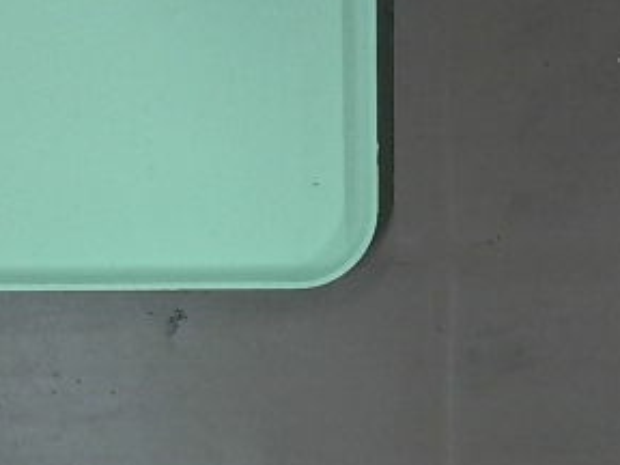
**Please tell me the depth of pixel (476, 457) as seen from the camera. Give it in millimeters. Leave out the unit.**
437

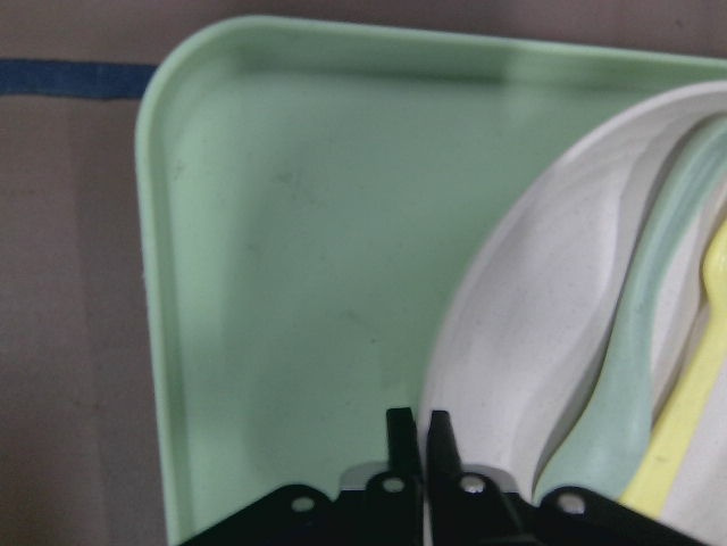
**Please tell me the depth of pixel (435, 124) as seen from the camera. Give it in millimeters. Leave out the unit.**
192

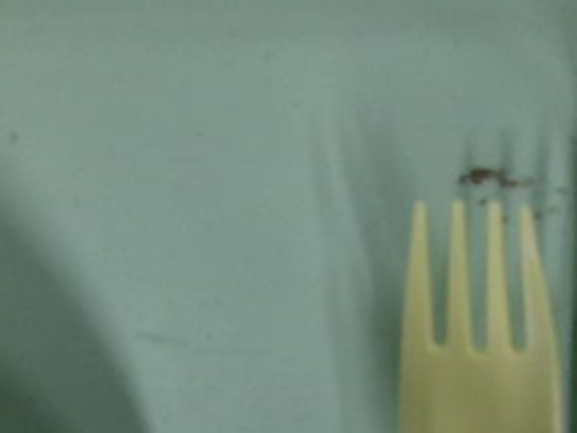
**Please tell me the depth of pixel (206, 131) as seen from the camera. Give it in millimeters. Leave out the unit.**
150

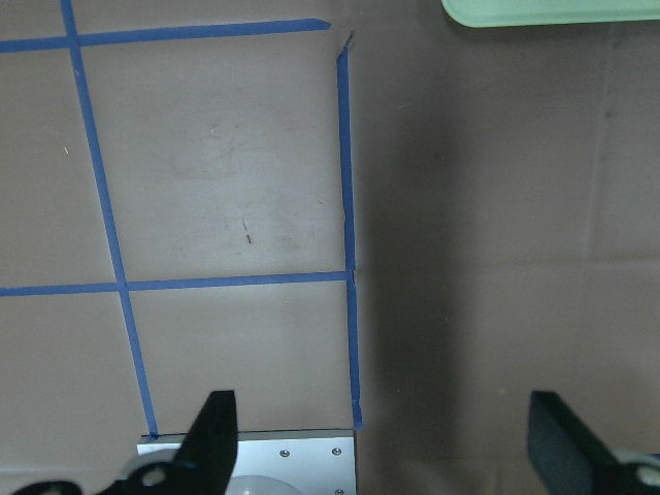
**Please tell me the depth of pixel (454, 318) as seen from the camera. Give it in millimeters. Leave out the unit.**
518

